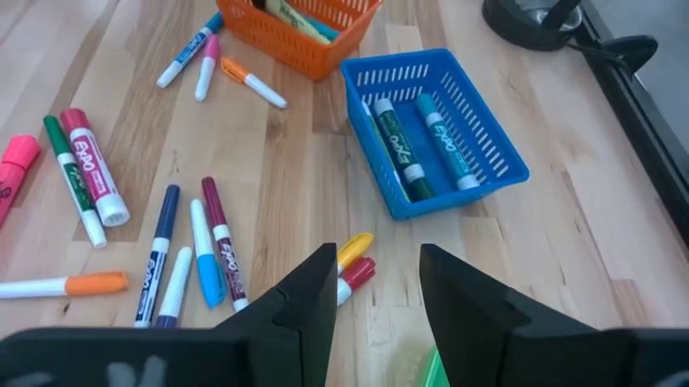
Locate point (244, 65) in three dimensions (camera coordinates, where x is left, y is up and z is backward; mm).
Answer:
(108, 139, -369)

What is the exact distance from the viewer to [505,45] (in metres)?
0.449

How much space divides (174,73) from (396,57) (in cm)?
21.6

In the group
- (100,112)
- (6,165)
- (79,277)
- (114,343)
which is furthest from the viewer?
(100,112)

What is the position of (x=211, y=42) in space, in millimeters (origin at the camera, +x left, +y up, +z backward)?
(142, 161, -365)

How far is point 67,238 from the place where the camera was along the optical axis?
258mm

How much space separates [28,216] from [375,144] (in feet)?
0.883

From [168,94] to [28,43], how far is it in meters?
0.152

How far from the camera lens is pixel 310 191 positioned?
30.6 centimetres

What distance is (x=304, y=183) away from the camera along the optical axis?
1.016ft

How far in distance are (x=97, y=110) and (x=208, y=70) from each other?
4.17 inches

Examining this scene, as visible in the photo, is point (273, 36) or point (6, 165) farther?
point (273, 36)

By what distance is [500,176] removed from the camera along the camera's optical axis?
0.976ft

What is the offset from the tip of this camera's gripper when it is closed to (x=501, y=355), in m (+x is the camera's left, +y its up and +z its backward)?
(-0.016, -0.009, 0.049)

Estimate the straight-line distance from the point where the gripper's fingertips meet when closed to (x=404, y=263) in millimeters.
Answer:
184

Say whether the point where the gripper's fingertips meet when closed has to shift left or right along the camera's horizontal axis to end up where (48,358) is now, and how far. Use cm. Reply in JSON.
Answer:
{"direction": "left", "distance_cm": 4.2}

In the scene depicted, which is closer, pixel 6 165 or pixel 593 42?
pixel 6 165

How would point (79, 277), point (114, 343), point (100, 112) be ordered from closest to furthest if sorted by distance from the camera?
point (114, 343) → point (79, 277) → point (100, 112)

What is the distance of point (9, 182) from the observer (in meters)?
0.261

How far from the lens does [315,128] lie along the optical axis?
13.43 inches

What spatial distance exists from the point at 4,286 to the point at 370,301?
24.9 centimetres

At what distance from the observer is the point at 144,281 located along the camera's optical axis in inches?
9.58

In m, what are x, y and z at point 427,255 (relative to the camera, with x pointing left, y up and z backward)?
(-0.023, -0.016, -0.097)

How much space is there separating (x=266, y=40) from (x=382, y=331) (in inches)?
11.92

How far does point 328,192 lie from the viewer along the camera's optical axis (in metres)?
0.308

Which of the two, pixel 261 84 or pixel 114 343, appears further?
pixel 261 84

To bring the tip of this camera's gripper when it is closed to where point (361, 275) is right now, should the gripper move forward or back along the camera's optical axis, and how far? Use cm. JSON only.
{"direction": "forward", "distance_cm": 15.3}
